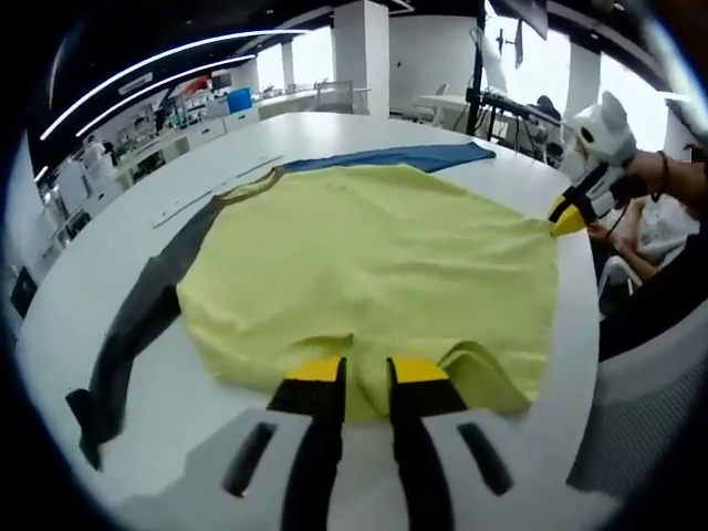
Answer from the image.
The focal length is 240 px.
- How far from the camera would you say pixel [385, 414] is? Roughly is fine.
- 111 mm
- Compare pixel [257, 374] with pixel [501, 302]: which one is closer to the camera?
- Pixel [257, 374]
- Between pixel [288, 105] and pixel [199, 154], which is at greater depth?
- Pixel [288, 105]
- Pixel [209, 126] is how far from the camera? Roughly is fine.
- 1564 mm
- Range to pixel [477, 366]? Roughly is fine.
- 118 mm
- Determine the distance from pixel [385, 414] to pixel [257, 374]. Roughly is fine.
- 83 mm
